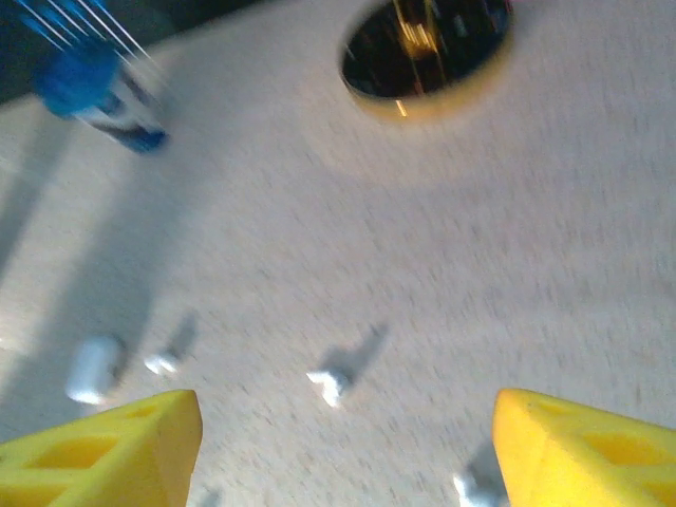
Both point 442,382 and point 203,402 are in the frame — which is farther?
point 203,402

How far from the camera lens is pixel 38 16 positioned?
1.768 ft

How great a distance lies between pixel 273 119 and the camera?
0.426m

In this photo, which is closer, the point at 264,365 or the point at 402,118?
the point at 264,365

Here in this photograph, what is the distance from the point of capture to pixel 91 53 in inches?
16.23

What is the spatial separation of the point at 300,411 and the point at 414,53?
311 millimetres

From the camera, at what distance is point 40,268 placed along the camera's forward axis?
486 millimetres

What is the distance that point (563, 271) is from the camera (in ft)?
0.879

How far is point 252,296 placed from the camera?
0.355m

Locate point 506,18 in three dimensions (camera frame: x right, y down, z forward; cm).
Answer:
(13.7, -19.6, 33.5)

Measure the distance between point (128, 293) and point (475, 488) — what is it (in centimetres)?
35.5

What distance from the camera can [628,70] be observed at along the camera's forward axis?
0.988 feet

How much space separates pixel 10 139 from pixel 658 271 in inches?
32.87

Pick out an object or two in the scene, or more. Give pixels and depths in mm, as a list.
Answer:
- earbud (330, 382): 288 mm

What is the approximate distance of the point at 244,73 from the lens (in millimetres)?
474

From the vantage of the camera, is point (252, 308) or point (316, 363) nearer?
point (316, 363)

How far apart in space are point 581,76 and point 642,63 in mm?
39

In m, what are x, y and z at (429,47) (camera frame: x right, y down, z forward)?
(0.078, -0.183, 0.356)
